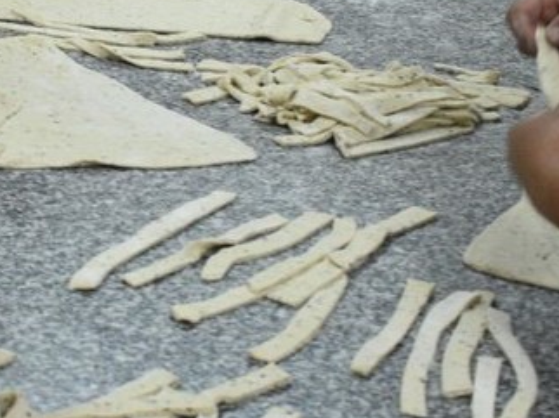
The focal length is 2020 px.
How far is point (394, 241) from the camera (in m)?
2.277
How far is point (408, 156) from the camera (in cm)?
246.6
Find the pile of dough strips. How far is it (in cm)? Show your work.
Location: (360, 101)
Endpoints: (183, 94), (523, 104)
Span in the image = sqrt((523 - 183)**2 + (104 - 94)**2) = 340 px
True span ~ 43.1 cm
Depth = focal length * true span / span in the image = 2020 * 43.1 / 340 = 256.1 cm
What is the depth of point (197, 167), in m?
2.394
